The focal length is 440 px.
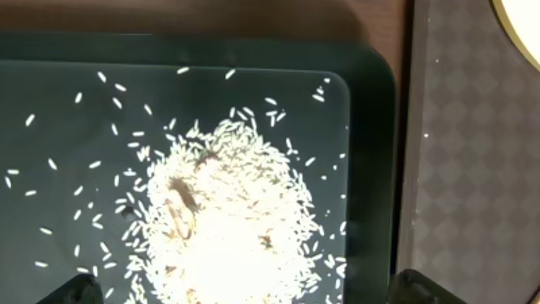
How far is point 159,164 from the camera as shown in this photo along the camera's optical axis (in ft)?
0.78

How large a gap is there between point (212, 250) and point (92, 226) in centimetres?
6.8

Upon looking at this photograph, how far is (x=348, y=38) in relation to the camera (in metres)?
0.25

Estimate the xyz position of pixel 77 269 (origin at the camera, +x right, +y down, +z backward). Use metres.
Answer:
(-0.106, 0.065, -0.237)

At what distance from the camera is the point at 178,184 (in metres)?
0.24

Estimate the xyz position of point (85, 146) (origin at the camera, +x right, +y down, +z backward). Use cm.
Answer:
(-10.1, -0.3, -23.4)

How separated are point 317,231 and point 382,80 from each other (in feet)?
0.30

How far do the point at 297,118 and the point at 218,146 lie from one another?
0.156 feet

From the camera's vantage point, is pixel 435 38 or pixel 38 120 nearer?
pixel 38 120

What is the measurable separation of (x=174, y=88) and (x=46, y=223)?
10.2 centimetres

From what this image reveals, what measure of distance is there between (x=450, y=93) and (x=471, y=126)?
2.3cm

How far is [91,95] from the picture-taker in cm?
23.2

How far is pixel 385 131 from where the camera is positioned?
0.23m

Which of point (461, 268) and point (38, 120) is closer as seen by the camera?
point (38, 120)

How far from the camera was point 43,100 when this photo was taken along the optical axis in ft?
0.75

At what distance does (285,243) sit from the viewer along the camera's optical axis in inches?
9.89

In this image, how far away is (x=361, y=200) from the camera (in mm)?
251

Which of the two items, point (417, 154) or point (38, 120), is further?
point (417, 154)

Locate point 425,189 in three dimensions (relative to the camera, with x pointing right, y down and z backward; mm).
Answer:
(90, 22, -261)

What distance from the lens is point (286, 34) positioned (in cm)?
24.7

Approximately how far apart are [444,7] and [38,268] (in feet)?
0.89
